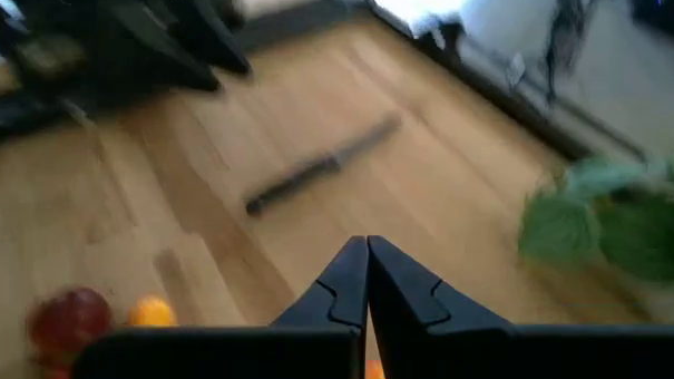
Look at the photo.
What's the distance from my viewpoint to the spot at pixel (622,148)?
=> 1.578 m or so.
What's the distance from my viewpoint to the spot at pixel (511,211)?
=> 0.352 m or so.
What's the distance from my viewpoint to the spot at pixel (208,183)?
=> 0.363 m or so.
What's the distance from my viewpoint to the spot at pixel (540,317)?
=> 0.293 m or so.
What's the distance from my viewpoint to the spot at pixel (315,105)?
=> 0.434 m or so.
What's the distance from my viewpoint to the spot at pixel (218,243)?
=> 0.324 m or so.
